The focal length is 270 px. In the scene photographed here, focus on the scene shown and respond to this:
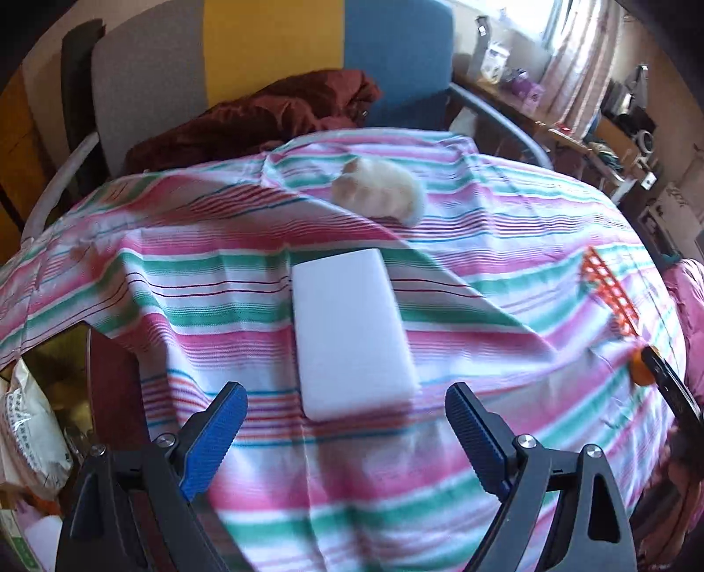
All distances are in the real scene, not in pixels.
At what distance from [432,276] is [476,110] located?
0.77 meters

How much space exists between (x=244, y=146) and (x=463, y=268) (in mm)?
389

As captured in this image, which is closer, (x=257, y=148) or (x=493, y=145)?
(x=257, y=148)

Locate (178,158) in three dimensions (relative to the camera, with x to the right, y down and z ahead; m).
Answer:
(-0.309, -0.277, 0.374)

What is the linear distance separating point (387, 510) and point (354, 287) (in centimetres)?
13.1

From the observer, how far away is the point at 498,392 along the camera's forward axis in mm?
157

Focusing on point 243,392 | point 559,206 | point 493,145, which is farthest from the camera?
point 493,145

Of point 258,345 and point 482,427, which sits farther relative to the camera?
point 258,345

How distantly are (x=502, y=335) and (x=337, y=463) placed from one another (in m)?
0.14

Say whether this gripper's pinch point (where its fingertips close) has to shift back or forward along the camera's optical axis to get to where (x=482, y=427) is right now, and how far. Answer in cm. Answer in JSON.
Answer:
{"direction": "back", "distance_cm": 5.3}

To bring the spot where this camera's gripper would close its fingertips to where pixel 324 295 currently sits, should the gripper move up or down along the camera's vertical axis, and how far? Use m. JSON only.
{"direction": "up", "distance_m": 0.042}

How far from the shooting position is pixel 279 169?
0.25 m

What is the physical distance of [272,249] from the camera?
0.19 m

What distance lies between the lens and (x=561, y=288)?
0.722ft

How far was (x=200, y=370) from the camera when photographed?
144 millimetres

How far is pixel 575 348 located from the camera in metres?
0.19

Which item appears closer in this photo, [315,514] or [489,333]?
[315,514]

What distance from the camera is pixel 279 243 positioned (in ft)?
0.64

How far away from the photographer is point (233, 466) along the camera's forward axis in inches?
4.46

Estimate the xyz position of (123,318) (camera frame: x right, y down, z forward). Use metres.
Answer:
(-0.165, 0.008, 0.151)

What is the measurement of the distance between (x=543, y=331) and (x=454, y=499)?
15.9cm

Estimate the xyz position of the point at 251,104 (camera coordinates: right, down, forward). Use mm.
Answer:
(-168, -359, 359)

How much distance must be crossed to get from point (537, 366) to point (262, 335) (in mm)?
205

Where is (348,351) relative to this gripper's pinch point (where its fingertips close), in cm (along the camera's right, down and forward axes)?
(0.2, -1.2, 0.8)

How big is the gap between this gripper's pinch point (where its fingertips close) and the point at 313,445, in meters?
0.04

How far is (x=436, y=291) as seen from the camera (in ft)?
0.58

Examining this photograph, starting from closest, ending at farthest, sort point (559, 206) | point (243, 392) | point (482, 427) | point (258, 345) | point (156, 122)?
1. point (482, 427)
2. point (243, 392)
3. point (258, 345)
4. point (559, 206)
5. point (156, 122)
